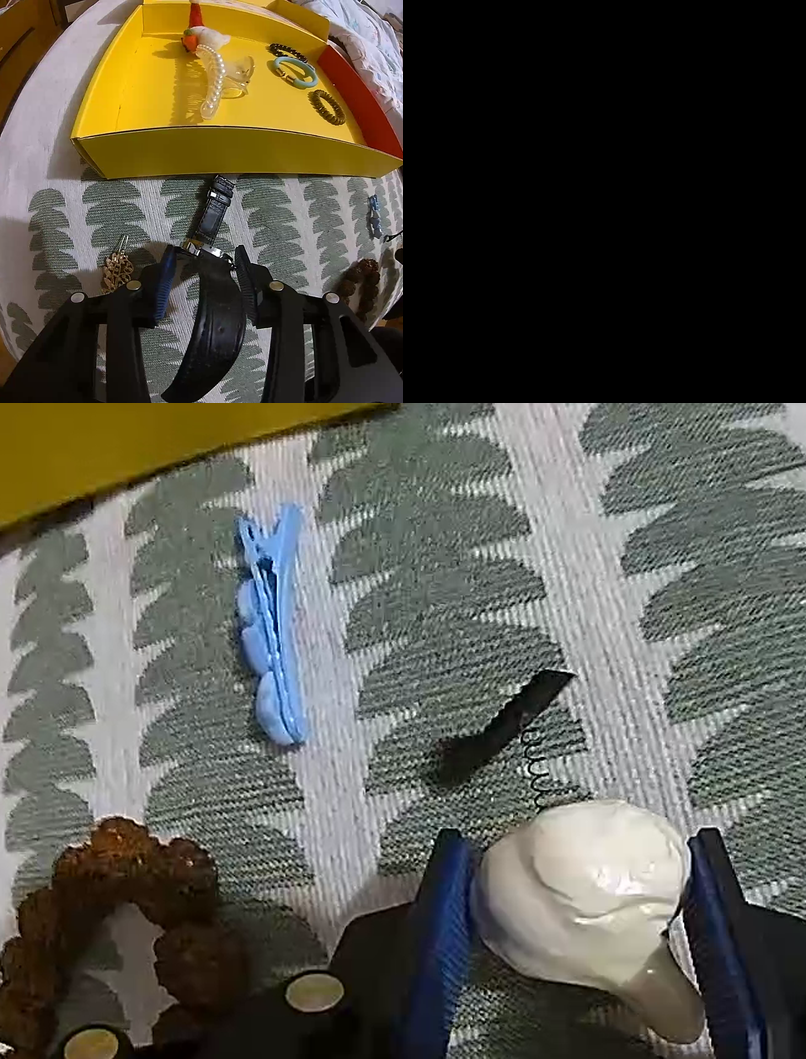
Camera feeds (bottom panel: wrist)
closer to viewer the small black clip at 498,729 vs pixel 321,408:
The small black clip at 498,729.
nearer the camera, pixel 165,471 or pixel 552,1042:
Pixel 552,1042.
more distant: the blue hair clip at 270,624 or pixel 758,828:
The blue hair clip at 270,624.
